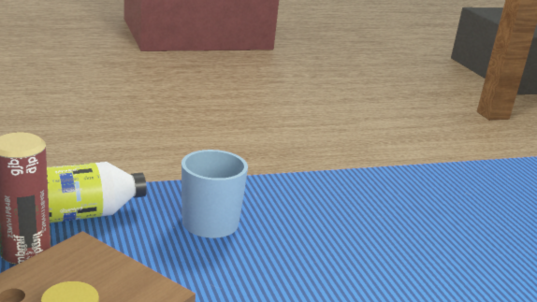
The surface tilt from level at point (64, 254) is 0°.
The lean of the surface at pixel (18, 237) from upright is 0°.
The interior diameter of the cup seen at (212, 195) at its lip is 6.8 centimeters.
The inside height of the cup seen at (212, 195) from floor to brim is 7.2 centimeters.
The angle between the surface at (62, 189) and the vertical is 39°.
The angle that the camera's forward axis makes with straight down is 65°.
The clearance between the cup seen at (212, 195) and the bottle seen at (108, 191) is 4.3 centimeters.
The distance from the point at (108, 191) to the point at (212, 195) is 12.2 centimeters.
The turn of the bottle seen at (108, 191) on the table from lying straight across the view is 24°.
